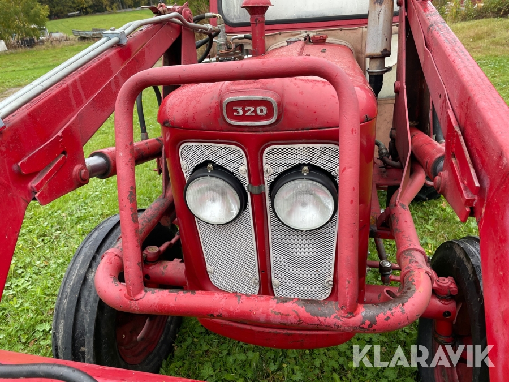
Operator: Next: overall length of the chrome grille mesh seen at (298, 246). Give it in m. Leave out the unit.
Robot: 0.43
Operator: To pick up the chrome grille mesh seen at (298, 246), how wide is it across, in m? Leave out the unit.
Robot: 0.19
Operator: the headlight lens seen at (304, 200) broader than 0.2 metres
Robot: no
